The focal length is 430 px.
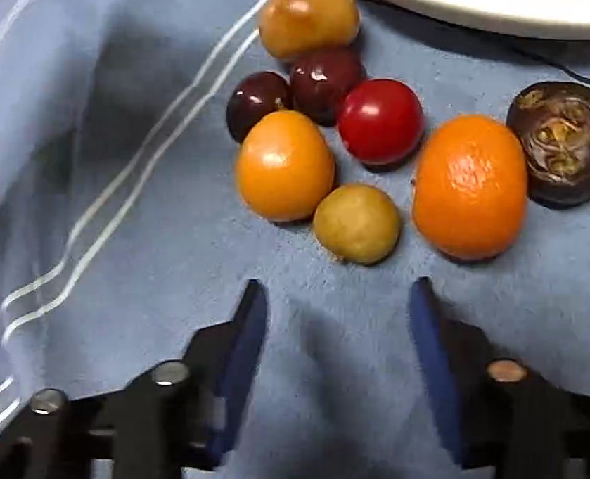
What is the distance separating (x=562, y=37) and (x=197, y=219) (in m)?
0.168

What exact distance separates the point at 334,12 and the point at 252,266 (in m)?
0.107

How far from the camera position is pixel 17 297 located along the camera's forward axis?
0.172m

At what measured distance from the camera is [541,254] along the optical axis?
0.428 feet

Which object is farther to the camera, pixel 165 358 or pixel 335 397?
pixel 165 358

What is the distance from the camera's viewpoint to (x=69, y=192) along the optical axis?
20.3 centimetres

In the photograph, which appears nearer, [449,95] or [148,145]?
[449,95]

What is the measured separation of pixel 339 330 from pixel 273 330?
0.024 meters

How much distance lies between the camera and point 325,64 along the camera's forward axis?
0.523 feet

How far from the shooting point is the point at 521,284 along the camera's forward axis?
0.425ft

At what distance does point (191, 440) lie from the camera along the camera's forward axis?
72 mm

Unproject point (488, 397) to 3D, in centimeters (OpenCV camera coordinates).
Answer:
(3.6, 3.2, 7.4)

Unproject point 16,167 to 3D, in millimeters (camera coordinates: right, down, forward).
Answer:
(-176, -38, 228)

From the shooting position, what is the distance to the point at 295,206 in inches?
5.76

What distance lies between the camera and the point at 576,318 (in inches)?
4.68

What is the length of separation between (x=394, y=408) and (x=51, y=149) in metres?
0.223

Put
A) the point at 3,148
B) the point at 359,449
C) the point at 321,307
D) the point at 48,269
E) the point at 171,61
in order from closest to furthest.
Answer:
the point at 359,449
the point at 321,307
the point at 48,269
the point at 171,61
the point at 3,148

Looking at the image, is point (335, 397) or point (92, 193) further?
point (92, 193)

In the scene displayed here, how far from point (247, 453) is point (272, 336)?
44mm

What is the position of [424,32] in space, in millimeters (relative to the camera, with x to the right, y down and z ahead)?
(58, -94, 175)

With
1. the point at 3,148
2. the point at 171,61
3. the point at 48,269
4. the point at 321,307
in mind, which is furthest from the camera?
the point at 3,148

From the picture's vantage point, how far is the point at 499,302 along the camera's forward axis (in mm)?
130

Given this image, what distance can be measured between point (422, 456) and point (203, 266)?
0.106 metres
